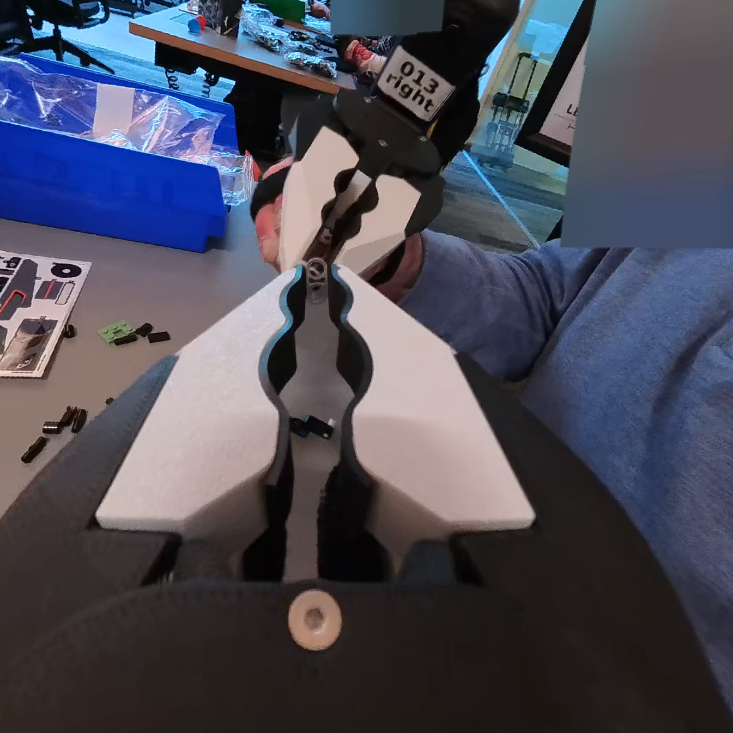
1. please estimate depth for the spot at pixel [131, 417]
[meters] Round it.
From the viewpoint of this photo, the spot at pixel [131, 417] is 0.08 meters away.
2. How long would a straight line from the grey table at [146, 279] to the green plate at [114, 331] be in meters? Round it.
The green plate at [114, 331] lies at a distance from the grey table at [146, 279] of about 0.08 meters.
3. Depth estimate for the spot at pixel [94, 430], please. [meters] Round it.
From where the picture was taken, the spot at pixel [94, 430] is about 0.07 meters away.
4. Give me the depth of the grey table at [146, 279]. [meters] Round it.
The distance from the camera to the grey table at [146, 279] is 0.39 meters.
